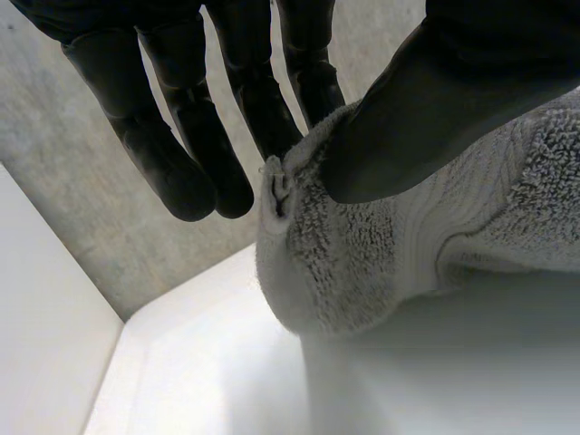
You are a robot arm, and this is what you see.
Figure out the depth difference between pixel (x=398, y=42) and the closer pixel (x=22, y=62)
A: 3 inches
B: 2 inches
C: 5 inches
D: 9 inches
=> C
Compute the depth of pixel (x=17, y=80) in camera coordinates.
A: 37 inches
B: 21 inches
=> B
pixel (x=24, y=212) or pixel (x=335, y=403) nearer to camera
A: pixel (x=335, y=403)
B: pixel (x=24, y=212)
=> A
